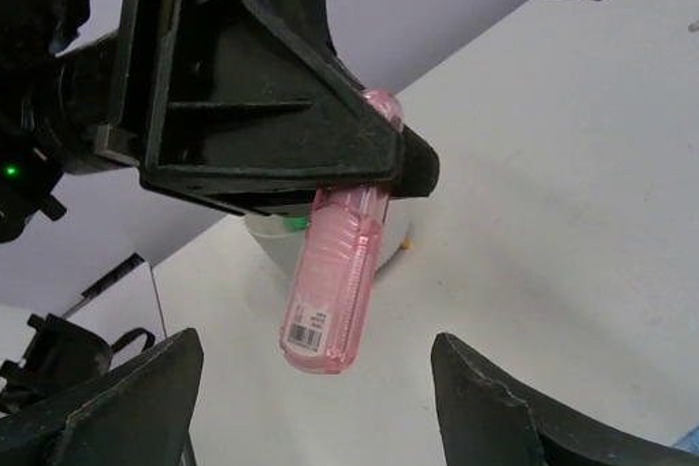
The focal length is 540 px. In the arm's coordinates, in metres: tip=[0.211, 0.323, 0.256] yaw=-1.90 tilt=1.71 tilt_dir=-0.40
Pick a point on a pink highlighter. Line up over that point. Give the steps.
Pink highlighter: at (320, 332)
Where the gripper would land: (325, 358)
Offset right in the picture ≈ 0.000 m
Offset up in the picture ≈ 0.007 m
Picture right, in the arm's axes = (cos(yaw), sin(yaw)) = (cos(-1.90), sin(-1.90)) = (-0.323, -0.946)
Picture up, in the arm's axes = (-sin(yaw), cos(yaw)) = (0.946, -0.323)
Move = offset right × picture right + offset up × picture up = 0.000 × (-0.323, -0.946) + 0.007 × (0.946, -0.323) = (0.007, -0.002) m
Goal = tip + move = (0.211, 0.323) + (0.007, -0.002) = (0.218, 0.321) m
Distance to move = √(0.007² + (-0.002)²) = 0.007 m
Lined up before the move (within 0.02 m)? 0.007 < 0.02, so yes
